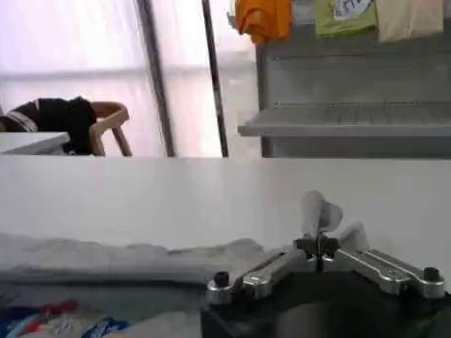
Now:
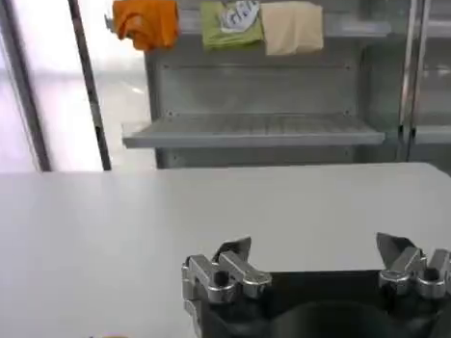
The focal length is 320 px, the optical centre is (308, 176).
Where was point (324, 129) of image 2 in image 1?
[435, 119]
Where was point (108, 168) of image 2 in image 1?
[225, 153]
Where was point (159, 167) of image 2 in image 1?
[264, 154]
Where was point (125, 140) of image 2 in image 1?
[239, 128]
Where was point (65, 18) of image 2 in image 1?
[190, 19]
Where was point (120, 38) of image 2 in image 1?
[240, 32]
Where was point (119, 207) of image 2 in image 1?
[257, 193]
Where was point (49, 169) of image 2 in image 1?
[173, 153]
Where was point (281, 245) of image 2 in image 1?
[433, 245]
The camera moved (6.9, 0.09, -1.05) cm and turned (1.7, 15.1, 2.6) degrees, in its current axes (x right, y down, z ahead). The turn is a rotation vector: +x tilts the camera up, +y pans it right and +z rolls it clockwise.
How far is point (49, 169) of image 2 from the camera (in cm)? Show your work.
Same point in image 1: (173, 153)
Lens distortion: small
With the camera's turn undone = (173, 153) rotated by (-1.7, -15.1, -2.6) degrees = (58, 169)
Parallax in x = 58 - 49 = 9 px, too small to triangulate
Depth ≈ 168.3 cm
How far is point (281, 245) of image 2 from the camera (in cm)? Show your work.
Same point in image 1: (433, 245)
Lens distortion: small
With the camera's turn undone = (433, 245) rotated by (-1.7, -15.1, -2.6) degrees = (346, 247)
Parallax in x = 346 - 281 = 65 px
Pixels from centre = 346 - 308 = 38 px
Depth = (focal length · move right - pixels from centre · move ahead) / parallax = (320 · 6.9 - 38 · (-1.05)) / 65 = (2208 - (-39.9)) / 65 = 2247.9 / 65 = 34.6 cm
